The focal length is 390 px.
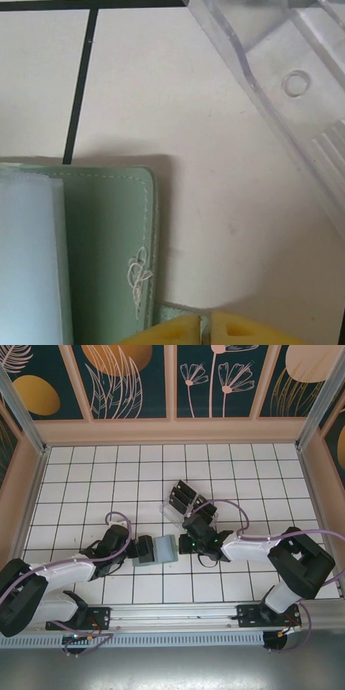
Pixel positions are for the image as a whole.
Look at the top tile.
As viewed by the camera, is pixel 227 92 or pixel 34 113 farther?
pixel 34 113

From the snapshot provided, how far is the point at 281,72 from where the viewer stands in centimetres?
10.8

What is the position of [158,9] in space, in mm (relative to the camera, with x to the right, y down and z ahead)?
(-4, -53, 129)

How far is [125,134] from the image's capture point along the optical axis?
130mm

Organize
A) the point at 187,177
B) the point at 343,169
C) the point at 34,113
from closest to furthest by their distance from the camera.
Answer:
the point at 343,169
the point at 187,177
the point at 34,113

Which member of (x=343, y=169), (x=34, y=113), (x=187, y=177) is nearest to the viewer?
(x=343, y=169)

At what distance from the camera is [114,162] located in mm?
131

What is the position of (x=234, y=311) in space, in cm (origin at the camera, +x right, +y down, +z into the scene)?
(1.8, 3.9, 10.7)

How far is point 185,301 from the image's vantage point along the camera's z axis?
114mm

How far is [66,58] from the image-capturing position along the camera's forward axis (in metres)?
0.14

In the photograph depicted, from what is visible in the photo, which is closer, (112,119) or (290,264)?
(290,264)

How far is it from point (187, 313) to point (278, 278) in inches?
1.17

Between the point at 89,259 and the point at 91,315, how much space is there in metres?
0.02

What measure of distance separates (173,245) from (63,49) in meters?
0.08

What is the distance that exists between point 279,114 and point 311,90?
0.01 metres

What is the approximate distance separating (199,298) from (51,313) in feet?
0.16

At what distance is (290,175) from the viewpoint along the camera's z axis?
0.10 metres

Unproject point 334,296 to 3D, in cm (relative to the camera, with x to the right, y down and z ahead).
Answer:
(4.2, 3.2, 9.6)

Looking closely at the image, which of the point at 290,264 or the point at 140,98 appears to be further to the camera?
the point at 140,98

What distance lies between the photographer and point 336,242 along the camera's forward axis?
0.10 metres

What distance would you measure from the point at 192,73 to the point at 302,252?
6.2 centimetres

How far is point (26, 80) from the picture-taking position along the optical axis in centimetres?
15.3

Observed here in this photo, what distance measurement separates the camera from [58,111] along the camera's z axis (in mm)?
144
